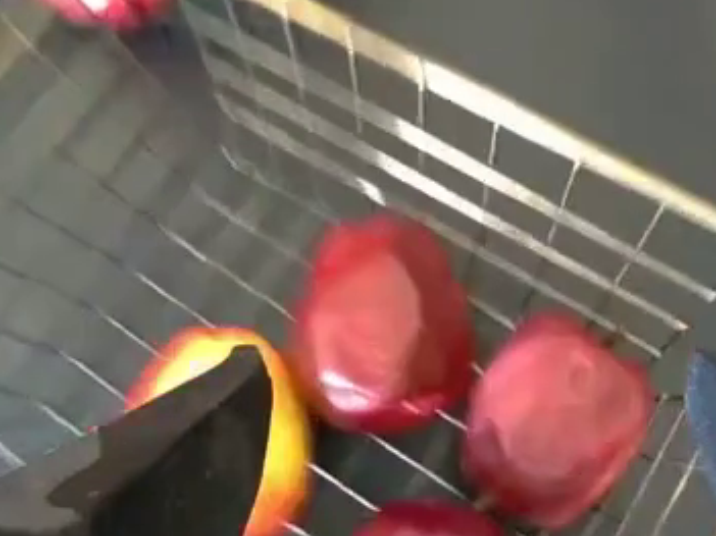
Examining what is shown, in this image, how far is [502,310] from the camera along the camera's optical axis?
29.0cm

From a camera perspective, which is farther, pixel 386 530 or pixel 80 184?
pixel 80 184

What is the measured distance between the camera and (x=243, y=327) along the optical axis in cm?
31.8

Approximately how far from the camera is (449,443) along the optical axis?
0.919 feet

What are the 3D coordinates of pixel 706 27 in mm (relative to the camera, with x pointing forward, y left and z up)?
(308, -172, 119)

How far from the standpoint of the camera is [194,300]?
0.326 metres

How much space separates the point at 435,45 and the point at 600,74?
0.084 metres

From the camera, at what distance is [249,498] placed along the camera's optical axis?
9.6 centimetres

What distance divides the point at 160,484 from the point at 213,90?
308mm

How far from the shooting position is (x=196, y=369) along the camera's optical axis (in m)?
0.238

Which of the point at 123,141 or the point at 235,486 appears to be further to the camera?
the point at 123,141

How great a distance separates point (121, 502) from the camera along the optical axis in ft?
0.210

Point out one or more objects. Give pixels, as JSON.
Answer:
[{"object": "yellow-red apple", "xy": [290, 455]}]

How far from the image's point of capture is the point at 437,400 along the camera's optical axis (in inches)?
8.90

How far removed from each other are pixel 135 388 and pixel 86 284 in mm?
59

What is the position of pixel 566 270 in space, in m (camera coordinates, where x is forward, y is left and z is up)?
(0.289, -0.094, -0.001)

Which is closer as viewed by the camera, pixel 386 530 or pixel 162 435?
pixel 162 435

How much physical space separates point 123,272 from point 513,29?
9.02 inches
